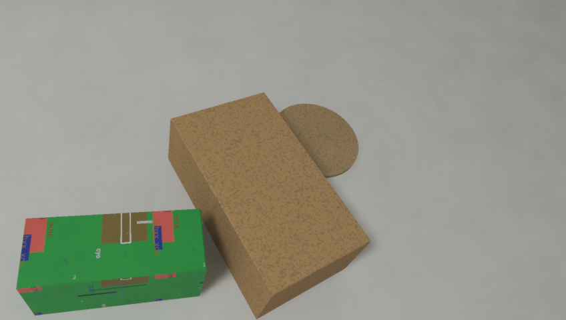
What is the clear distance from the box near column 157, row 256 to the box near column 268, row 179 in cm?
about 1.3 cm
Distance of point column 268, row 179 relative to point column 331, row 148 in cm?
about 12.1 cm
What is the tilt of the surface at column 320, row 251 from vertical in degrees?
about 90°
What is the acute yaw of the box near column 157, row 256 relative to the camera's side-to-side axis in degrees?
about 11°
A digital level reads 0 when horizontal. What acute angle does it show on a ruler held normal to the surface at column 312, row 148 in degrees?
about 90°
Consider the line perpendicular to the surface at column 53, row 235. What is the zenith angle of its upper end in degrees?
about 0°
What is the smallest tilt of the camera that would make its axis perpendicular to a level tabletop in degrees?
about 38°
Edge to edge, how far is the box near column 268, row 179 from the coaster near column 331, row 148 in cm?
about 0.9 cm
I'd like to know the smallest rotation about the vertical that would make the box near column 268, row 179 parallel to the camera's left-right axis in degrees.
about 58°
